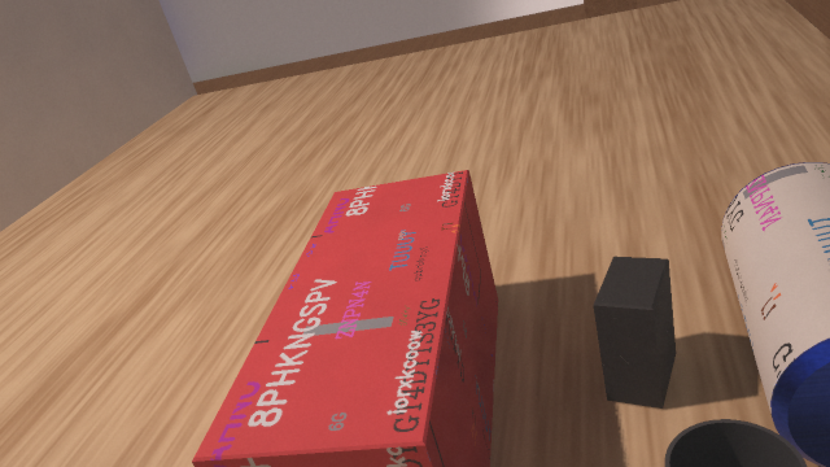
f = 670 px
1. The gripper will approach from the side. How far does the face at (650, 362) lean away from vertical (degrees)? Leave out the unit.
0
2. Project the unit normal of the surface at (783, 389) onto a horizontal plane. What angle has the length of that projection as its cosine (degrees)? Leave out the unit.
13
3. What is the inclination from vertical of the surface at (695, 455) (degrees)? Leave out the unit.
1
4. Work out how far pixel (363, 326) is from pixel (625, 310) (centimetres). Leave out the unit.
10.2
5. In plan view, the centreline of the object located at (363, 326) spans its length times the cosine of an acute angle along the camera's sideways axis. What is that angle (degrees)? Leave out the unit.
82
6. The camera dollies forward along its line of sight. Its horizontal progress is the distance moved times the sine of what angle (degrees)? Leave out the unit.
62
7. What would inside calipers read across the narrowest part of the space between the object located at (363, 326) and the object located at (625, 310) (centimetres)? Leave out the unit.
5.0
